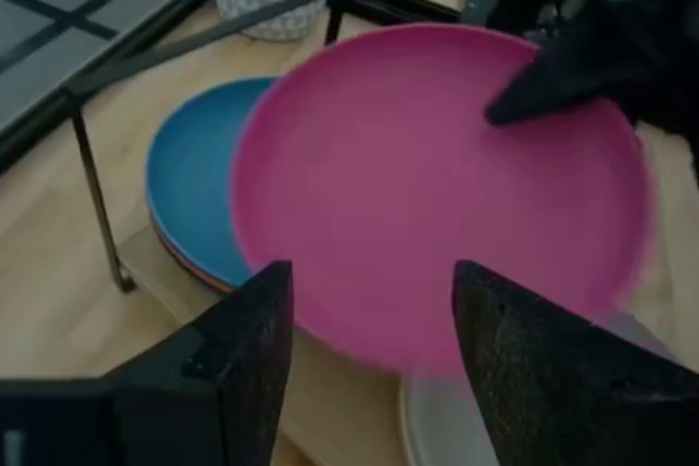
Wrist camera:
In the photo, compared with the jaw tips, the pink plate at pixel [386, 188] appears higher.
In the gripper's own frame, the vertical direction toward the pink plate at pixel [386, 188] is down.
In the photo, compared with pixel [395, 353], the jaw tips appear higher.
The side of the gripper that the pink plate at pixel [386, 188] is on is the right.
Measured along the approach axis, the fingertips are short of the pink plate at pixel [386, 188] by 0.138 meters.
